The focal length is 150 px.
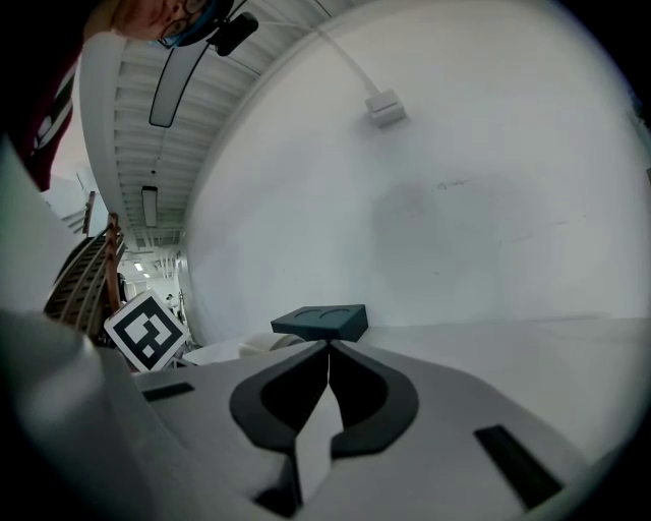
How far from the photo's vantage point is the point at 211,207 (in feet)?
3.554

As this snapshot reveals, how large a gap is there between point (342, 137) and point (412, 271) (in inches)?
17.43

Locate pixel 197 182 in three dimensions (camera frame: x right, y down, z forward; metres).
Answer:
(-1.599, -0.976, 1.437)

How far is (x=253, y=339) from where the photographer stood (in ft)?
0.634

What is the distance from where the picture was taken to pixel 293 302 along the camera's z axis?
57.8 centimetres

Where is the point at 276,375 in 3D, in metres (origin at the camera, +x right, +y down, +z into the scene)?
(-0.023, 0.052, 0.058)

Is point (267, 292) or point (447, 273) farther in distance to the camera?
point (267, 292)

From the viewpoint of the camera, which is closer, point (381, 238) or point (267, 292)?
point (381, 238)

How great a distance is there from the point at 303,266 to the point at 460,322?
19.03 inches

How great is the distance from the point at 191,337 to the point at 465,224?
442.9 cm

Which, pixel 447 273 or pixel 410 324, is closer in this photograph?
pixel 447 273

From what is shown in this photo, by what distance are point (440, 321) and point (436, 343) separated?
0.080 m

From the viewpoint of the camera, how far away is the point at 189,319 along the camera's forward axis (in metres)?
2.588

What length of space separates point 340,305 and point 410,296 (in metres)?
0.196

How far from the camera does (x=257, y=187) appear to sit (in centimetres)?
65.9

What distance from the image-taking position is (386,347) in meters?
0.296

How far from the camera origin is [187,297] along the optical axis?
2.345m

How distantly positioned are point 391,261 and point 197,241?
1945mm

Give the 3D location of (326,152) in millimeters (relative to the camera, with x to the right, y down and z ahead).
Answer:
(-5, -357, 438)

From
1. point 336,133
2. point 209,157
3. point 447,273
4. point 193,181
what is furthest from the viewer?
point 193,181

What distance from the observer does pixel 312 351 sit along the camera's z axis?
3.38 inches

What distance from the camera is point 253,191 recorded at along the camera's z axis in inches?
26.80

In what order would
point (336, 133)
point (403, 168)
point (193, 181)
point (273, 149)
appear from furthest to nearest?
point (193, 181)
point (273, 149)
point (336, 133)
point (403, 168)
